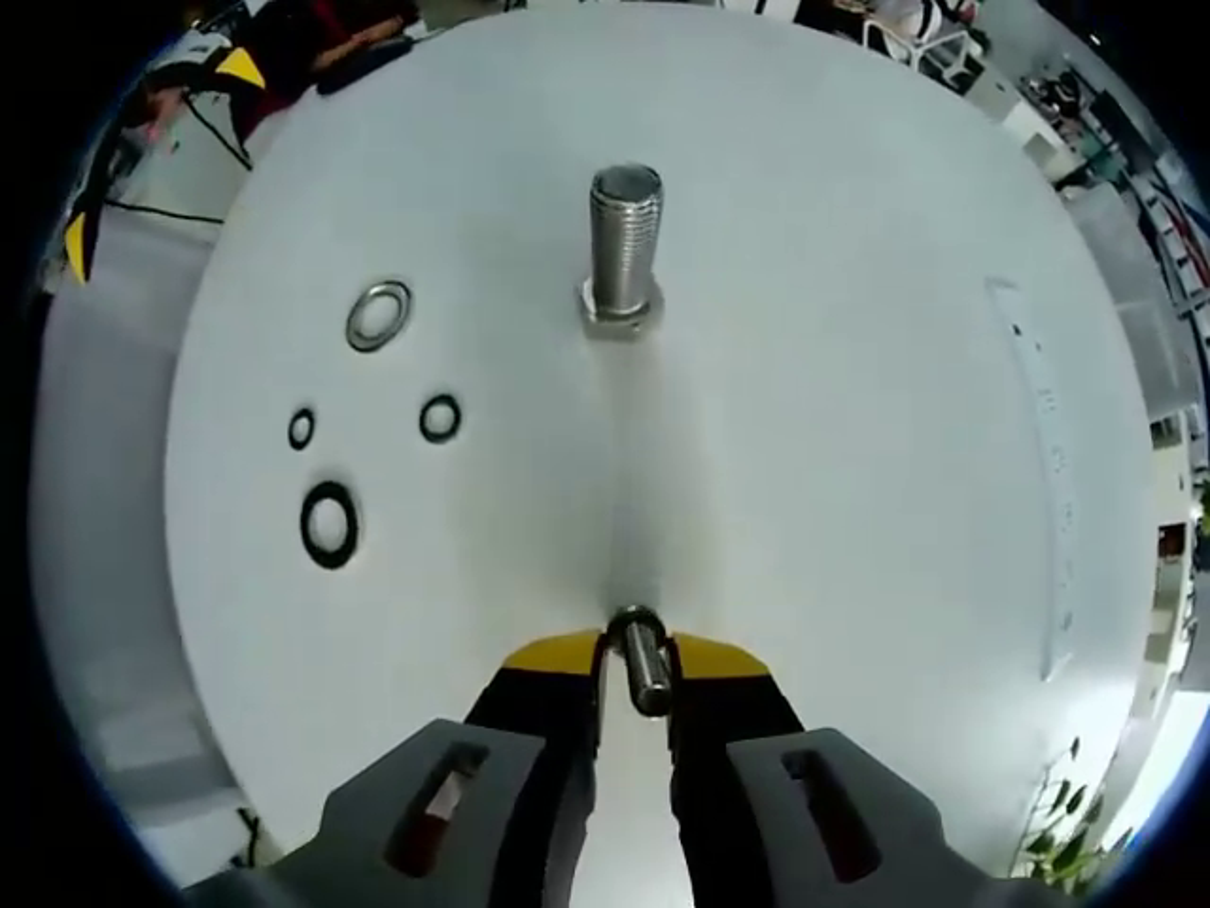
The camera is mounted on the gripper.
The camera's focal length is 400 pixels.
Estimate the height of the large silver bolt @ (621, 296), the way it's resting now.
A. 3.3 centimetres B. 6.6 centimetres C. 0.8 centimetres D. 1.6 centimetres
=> B
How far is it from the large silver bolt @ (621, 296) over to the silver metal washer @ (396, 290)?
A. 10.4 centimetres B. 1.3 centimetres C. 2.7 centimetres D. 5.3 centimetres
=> A
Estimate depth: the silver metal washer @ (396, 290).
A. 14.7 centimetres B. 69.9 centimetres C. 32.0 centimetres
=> A
